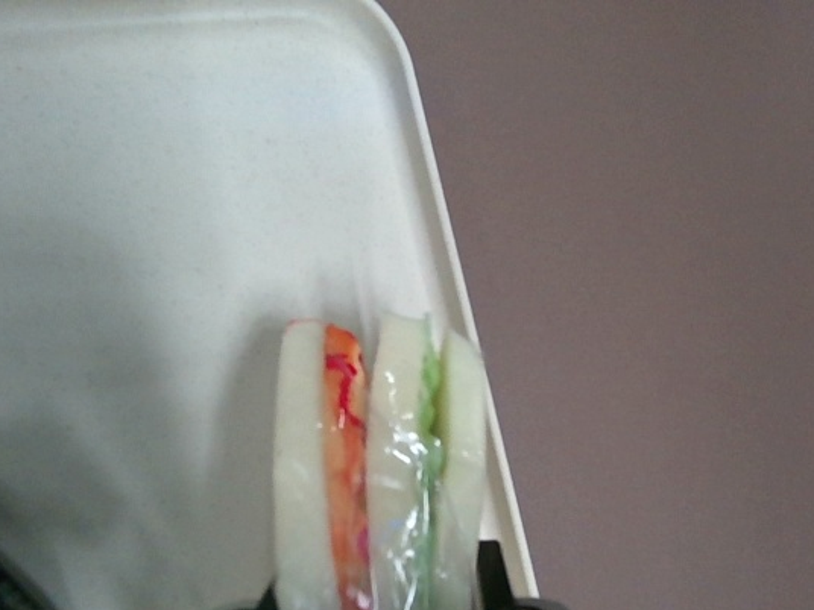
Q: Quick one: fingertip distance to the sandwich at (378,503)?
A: around 22 mm
